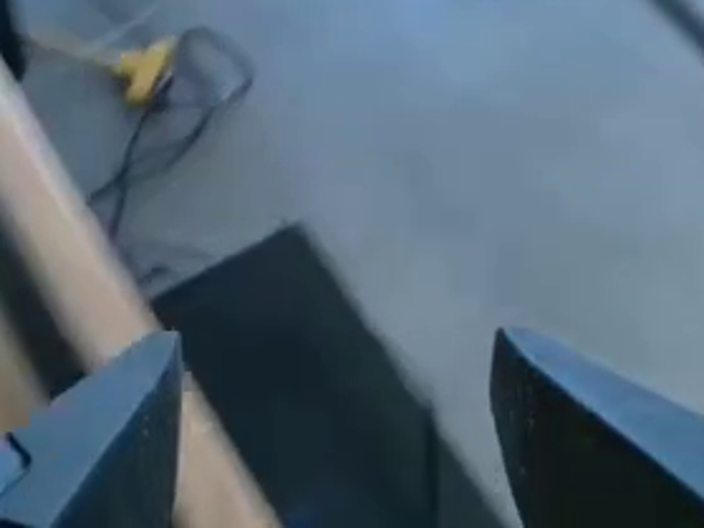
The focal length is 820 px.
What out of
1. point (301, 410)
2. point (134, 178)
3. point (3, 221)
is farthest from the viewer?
point (134, 178)

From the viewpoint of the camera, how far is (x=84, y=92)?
1336mm

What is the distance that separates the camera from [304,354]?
2.259 feet

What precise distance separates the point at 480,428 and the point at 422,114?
54.8cm

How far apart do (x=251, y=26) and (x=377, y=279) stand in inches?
20.75

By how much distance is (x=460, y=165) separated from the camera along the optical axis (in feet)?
4.655

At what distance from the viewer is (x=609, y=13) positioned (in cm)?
163.1

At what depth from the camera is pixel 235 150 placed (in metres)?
1.347

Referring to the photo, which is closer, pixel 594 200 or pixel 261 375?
pixel 261 375

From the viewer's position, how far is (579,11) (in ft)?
5.314

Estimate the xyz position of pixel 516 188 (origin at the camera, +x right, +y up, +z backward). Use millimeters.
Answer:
(274, 131, -1424)

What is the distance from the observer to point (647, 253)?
4.659 ft

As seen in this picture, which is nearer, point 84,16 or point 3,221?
point 3,221

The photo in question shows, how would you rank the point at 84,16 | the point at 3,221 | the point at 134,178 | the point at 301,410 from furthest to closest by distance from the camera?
the point at 84,16
the point at 134,178
the point at 301,410
the point at 3,221

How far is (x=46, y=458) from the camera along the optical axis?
0.224 ft

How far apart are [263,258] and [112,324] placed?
1.358 feet

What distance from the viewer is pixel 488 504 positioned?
0.671 meters

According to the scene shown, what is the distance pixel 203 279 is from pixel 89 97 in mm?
766

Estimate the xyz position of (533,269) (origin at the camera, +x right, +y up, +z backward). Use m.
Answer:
(0.289, -0.006, -1.365)

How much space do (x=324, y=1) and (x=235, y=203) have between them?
1.523 ft

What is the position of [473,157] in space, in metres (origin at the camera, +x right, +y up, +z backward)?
(0.204, 0.184, -1.431)

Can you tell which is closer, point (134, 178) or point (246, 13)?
point (134, 178)

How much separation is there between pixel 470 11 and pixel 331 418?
1106 millimetres
